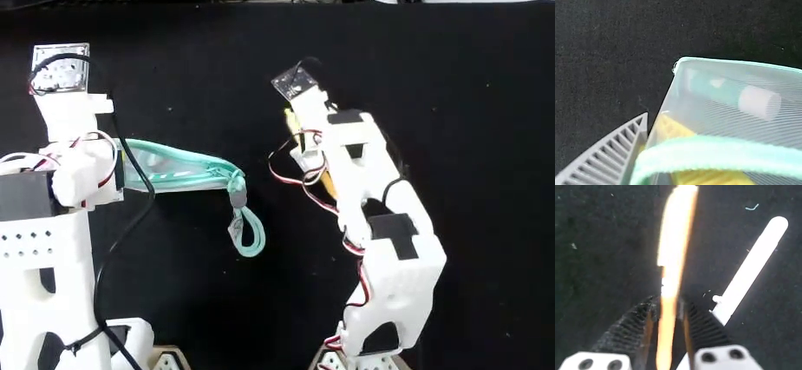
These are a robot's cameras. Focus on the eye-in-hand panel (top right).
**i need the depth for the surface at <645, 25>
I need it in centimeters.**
about 21.9 centimeters

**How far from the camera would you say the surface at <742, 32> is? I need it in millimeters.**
about 219 millimeters

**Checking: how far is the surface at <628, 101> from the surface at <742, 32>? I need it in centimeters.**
about 10.1 centimeters

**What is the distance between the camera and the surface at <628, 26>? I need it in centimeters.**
about 21.9 centimeters

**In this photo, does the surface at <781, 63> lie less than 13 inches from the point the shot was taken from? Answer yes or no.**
yes

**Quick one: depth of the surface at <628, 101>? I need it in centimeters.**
about 22.4 centimeters

